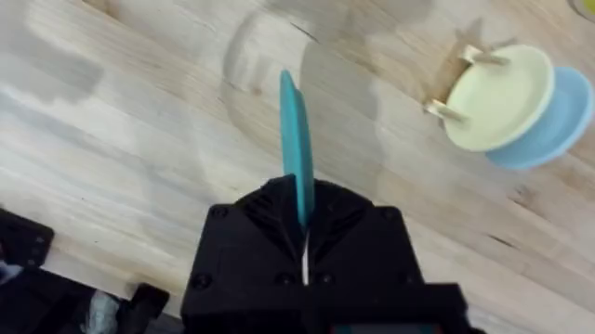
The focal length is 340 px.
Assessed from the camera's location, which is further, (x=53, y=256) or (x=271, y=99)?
(x=53, y=256)

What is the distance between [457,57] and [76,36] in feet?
1.388

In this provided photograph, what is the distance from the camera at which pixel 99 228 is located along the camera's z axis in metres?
0.454

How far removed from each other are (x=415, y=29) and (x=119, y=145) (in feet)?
1.220

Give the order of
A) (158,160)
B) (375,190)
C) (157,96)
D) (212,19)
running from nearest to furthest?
(212,19), (157,96), (158,160), (375,190)

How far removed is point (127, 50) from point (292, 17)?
184mm

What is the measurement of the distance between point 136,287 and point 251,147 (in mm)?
276

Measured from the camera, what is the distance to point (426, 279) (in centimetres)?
50.6

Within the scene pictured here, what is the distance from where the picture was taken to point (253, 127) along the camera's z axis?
412 millimetres

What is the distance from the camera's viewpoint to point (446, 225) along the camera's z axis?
0.480 m

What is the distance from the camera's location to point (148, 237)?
0.462 m

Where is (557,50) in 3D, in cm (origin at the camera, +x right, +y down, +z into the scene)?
(29.7, -13.0, 39.4)

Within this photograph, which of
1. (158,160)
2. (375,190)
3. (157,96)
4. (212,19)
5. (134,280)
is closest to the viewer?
(212,19)

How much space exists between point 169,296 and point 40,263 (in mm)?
176

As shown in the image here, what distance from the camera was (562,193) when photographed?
0.469 meters

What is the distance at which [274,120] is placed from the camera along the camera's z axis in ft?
1.339

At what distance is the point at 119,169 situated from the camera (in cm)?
42.4

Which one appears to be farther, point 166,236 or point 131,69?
point 166,236

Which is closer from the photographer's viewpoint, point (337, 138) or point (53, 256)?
point (337, 138)

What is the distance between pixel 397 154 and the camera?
435 mm

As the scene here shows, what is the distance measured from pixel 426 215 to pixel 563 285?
273 millimetres

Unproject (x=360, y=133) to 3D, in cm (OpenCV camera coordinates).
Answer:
(7.3, -3.6, 42.2)

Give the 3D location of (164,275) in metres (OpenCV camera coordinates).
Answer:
(-0.197, 0.162, 0.487)
